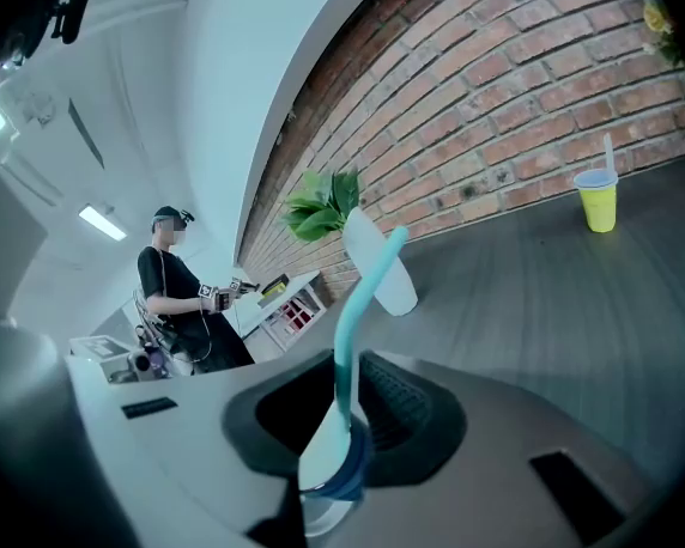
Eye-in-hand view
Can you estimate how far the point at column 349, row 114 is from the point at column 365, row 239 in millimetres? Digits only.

492

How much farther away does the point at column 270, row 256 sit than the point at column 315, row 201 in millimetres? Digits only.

1536

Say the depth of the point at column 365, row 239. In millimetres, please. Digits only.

277

